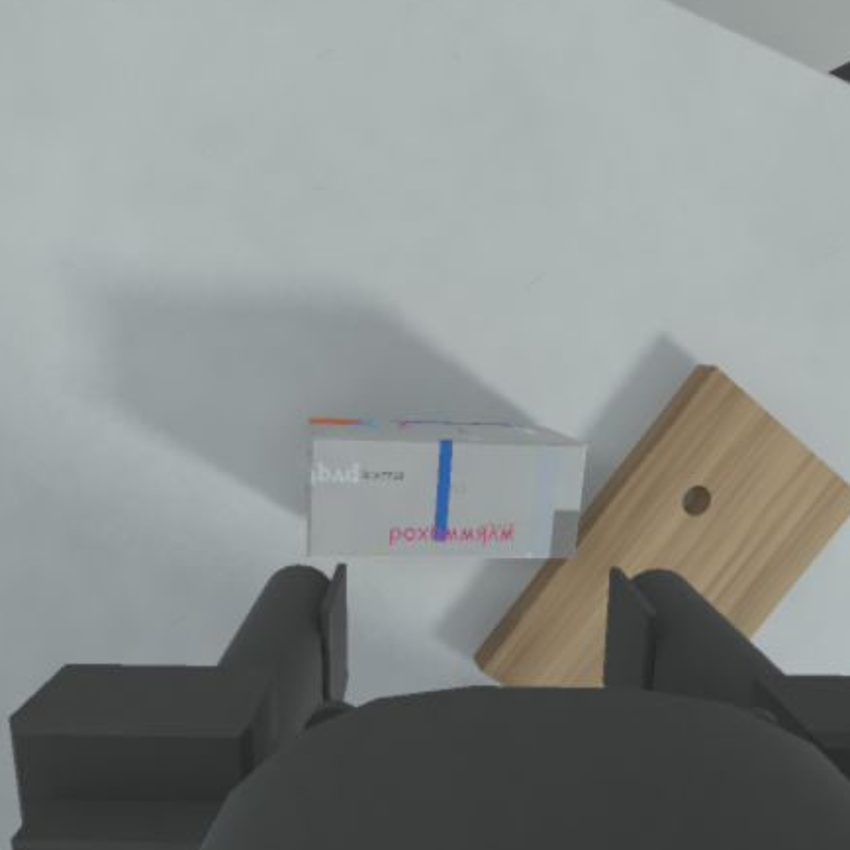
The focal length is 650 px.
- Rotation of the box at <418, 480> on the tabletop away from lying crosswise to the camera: 3 deg
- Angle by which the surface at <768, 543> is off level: 0 deg
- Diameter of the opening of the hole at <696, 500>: 0.4 inches
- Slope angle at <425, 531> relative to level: 0 deg
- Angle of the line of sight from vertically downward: 13 deg
